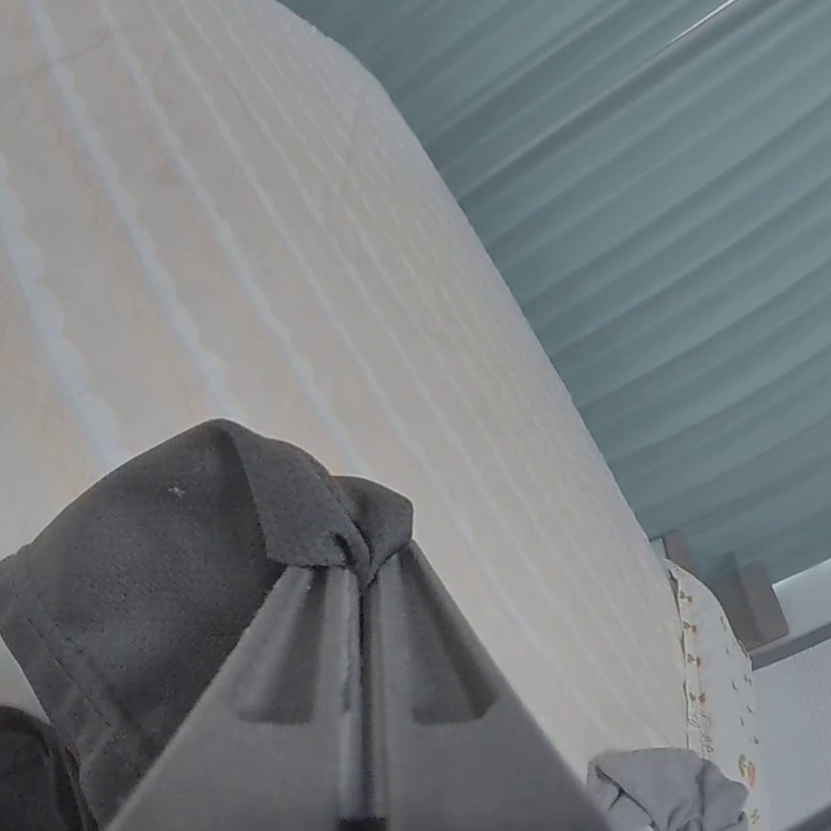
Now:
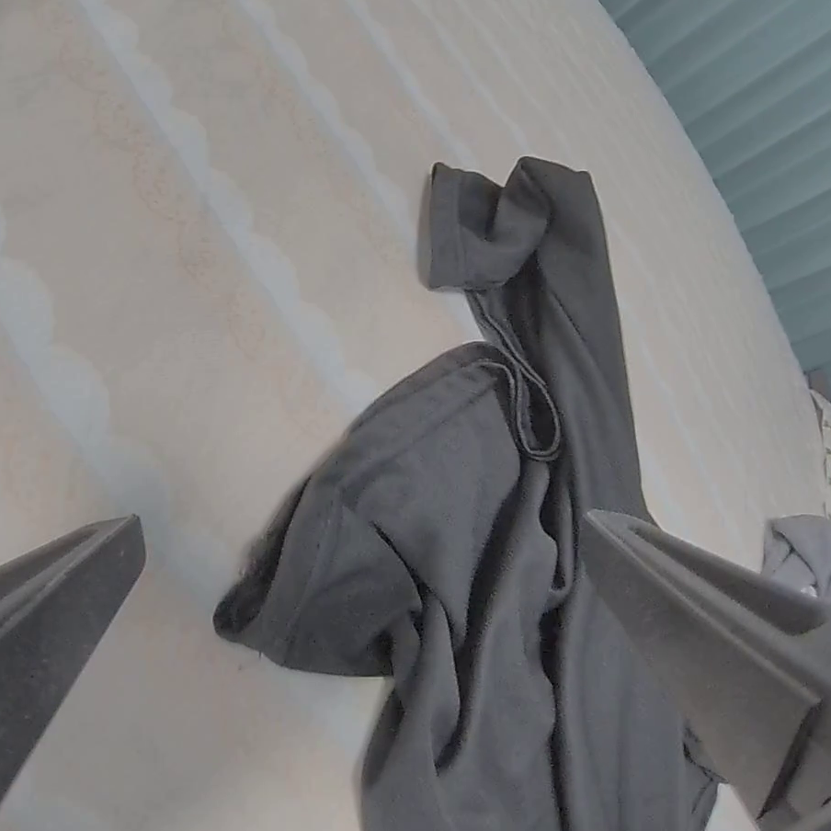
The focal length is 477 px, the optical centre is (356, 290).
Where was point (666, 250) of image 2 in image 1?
[457, 474]
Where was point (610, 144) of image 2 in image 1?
[397, 352]
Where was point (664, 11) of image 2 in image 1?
[515, 187]
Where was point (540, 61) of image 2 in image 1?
[313, 259]
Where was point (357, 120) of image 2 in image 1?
out of view
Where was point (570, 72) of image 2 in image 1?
[362, 267]
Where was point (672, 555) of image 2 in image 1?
on the gripper
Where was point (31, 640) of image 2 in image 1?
on the gripper
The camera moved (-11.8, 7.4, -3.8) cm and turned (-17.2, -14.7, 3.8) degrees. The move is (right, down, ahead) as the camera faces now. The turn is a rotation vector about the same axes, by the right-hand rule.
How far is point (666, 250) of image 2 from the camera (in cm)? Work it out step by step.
Match in image 1: (457, 474)
Lens distortion: too large to triangulate
Depth ≈ 44.4 cm
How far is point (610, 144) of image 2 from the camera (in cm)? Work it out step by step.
Match in image 1: (397, 352)
Lens distortion: too large to triangulate
Depth ≈ 45.6 cm
